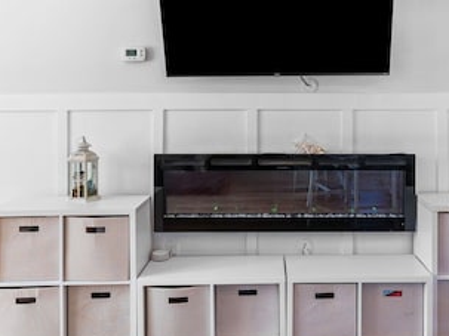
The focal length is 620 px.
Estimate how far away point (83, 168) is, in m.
3.291
